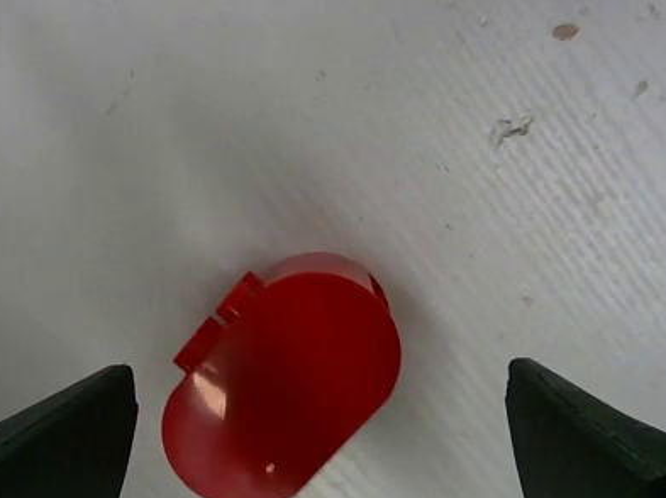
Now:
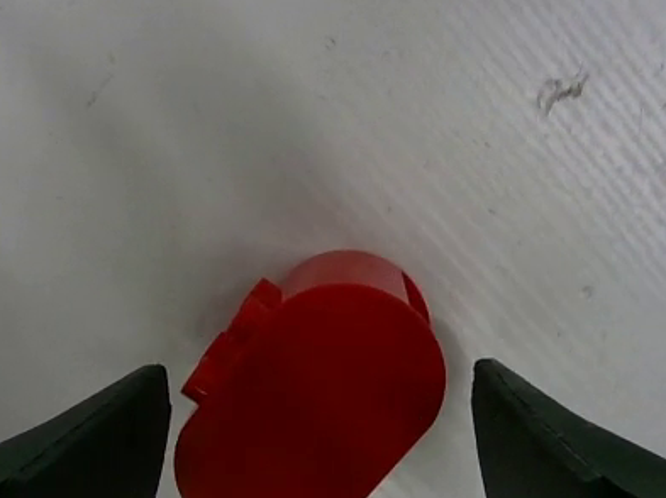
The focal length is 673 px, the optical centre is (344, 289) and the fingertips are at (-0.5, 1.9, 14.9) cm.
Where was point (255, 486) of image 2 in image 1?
[232, 448]
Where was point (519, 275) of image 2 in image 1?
[469, 282]
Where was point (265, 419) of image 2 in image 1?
[245, 388]
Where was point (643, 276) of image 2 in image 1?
[574, 291]
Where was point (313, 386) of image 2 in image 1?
[289, 360]
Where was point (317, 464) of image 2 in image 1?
[287, 429]
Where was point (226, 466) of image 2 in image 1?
[208, 429]
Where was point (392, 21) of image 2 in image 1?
[373, 61]
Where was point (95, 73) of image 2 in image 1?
[118, 84]
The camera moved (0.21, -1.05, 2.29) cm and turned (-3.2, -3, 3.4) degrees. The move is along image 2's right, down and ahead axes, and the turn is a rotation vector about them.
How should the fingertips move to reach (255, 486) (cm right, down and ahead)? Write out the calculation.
Same point in image 1: (232, 448)
Lens distortion: small
With the camera's turn undone = (232, 448) rotated by (3.2, 3, -3.4) degrees = (277, 413)
Disparity in y = 413 − 486 = -73 px
Pixels from centre = 413 − 289 = 124 px
Depth = (focal length × move down − pixels from centre × move ahead) / disparity = (673 × (-1.05) − 124 × 2.29) / (-73) = (-706.65 − 283.96) / (-73) = -990.61 / (-73) = 13.6 cm
Right of the camera = (x − centre x) × depth / focal length = (255 − 344) × 13.6 / 673 = -1.8 cm
Down from the camera = (y − centre y) × depth / focal length = (486 − 289) × 13.6 / 673 = 4.0 cm
Offset = (right, down, depth) − fingertips = (-1.8, 4.0, 13.6) − (-0.5, 1.9, 14.9) = (-1.3, 2.1, -1.3) cm
Between the fingers? yes
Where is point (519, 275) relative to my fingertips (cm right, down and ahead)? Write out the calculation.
Same point in image 1: (469, 282)
Lens distortion: small
With the camera's turn undone = (469, 282) rotated by (3.2, 3, -3.4) degrees = (504, 236)
Disparity in y = 236 − 275 = -39 px
Pixels from centre = 236 − 289 = -53 px
Depth = (focal length × move down − pixels from centre × move ahead) / disparity = (673 × (-1.05) − (-53) × 2.29) / (-39) = (-706.65 − (-121.37)) / (-39) = -585.28 / (-39) = 15.0 cm
Right of the camera = (x − centre x) × depth / focal length = (519 − 344) × 15.0 / 673 = 3.9 cm
Down from the camera = (y − centre y) × depth / focal length = (275 − 289) × 15.0 / 673 = -0.3 cm
Offset = (right, down, depth) − fingertips = (3.9, -0.3, 15.0) − (-0.5, 1.9, 14.9) = (4.4, -2.2, 0.1) cm
Between the fingers? no
